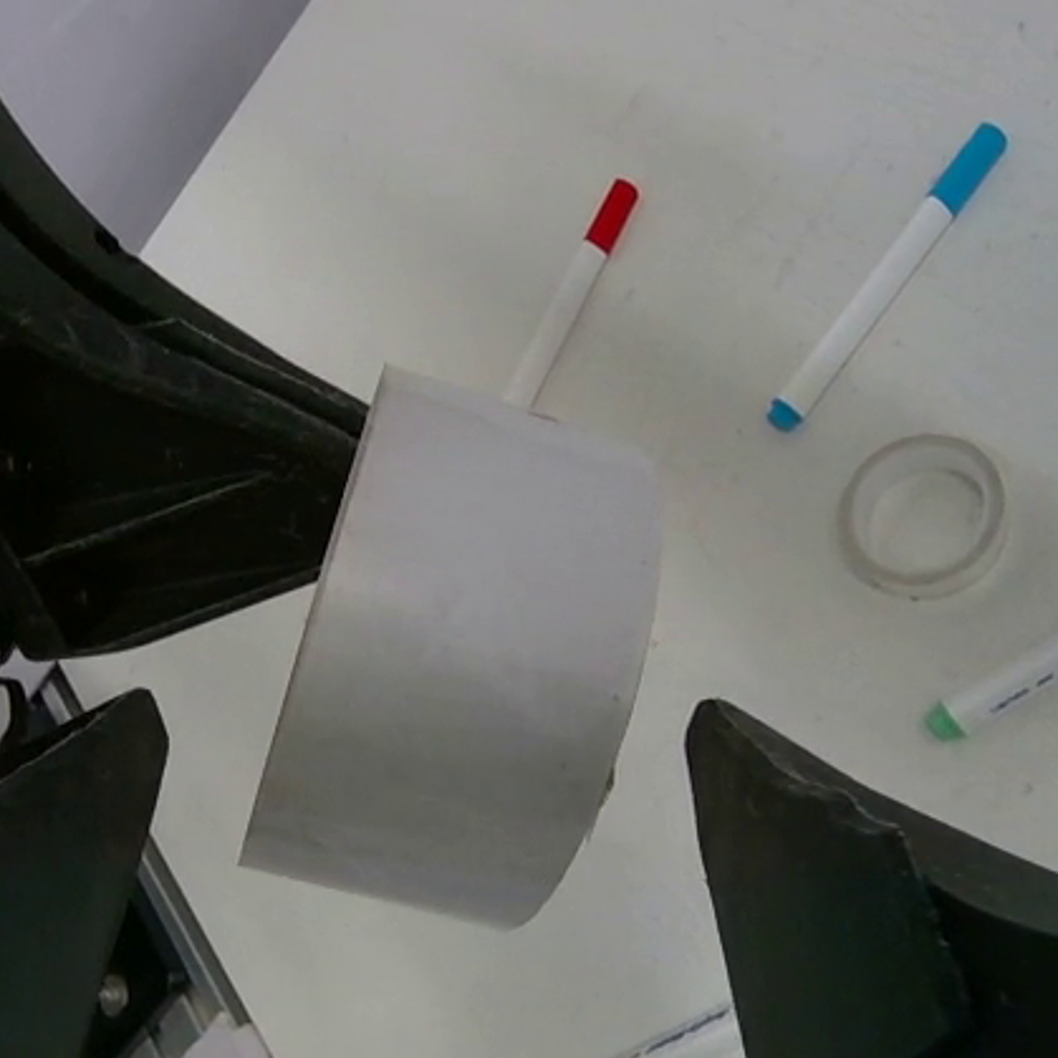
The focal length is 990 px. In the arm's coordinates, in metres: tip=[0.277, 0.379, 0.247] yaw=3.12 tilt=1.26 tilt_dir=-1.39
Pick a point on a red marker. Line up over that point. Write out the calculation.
Red marker: pixel (619, 205)
Where the gripper would land: (423, 723)
Offset right in the image ~ -0.047 m, after correcting for the viewing angle (in raw pixels, the point is right of the landing spot)
Offset up in the image ~ 0.263 m
Image right, in the arm's axes = (cos(yaw), sin(yaw)) = (cos(3.12), sin(3.12)) = (-1.000, 0.022)
Image up, in the arm's axes = (-sin(yaw), cos(yaw)) = (-0.022, -1.000)
Move = offset right * image right + offset up * image up = -0.047 * (-1.000, 0.022) + 0.263 * (-0.022, -1.000) = (0.041, -0.264) m
New position = tip + move = (0.277, 0.379) + (0.041, -0.264) = (0.318, 0.115) m
Distance to move = sqrt(0.041**2 + (-0.264)**2) = 0.267 m
Lined up before moving (within 0.02 m)? 0.267 >= 0.02, so no
